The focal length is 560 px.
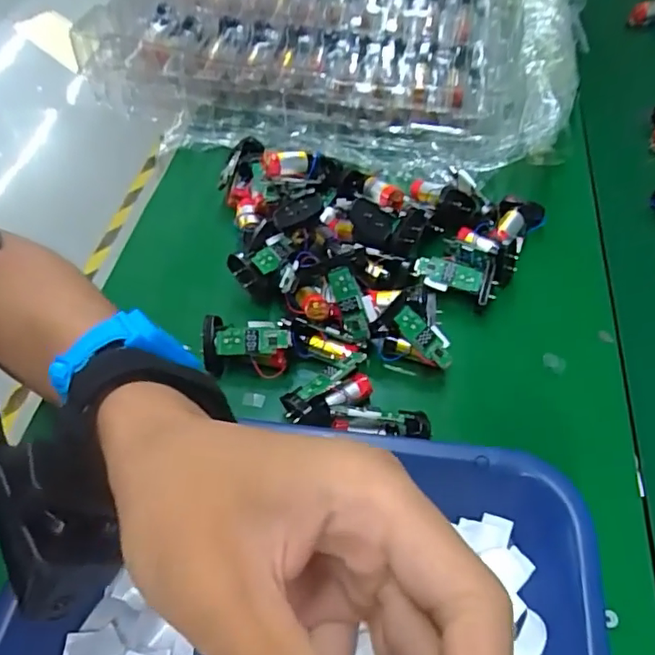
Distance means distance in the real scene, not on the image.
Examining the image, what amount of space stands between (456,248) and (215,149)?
0.212 m

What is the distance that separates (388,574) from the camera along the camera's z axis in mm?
137

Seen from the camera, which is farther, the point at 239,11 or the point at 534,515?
the point at 239,11

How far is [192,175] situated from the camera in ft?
1.574

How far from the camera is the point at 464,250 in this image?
1.246ft

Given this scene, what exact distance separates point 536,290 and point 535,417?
0.296 ft

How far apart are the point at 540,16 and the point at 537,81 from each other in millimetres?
98

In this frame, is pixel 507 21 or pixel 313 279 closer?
pixel 313 279

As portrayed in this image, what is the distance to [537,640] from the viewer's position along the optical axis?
235 mm

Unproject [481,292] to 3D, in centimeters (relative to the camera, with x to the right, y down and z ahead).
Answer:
(10.0, -2.2, 35.4)

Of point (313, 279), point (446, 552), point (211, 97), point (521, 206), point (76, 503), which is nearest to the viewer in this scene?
point (446, 552)

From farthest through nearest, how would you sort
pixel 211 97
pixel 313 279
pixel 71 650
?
pixel 211 97 → pixel 313 279 → pixel 71 650

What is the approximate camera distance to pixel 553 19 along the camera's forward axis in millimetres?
493

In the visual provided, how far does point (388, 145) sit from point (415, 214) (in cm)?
9.2

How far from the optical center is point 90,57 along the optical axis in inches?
17.00

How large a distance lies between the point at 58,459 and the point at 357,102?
1.041ft

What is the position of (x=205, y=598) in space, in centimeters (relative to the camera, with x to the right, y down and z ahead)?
(-2.9, 6.4, 13.2)

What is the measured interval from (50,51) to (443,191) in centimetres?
230.9

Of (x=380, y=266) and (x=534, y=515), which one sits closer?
(x=534, y=515)

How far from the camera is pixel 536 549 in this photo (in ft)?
0.837

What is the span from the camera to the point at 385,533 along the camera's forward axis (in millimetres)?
129

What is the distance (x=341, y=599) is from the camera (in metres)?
0.159

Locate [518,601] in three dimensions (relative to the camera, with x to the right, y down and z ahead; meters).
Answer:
(0.091, 0.131, 0.252)
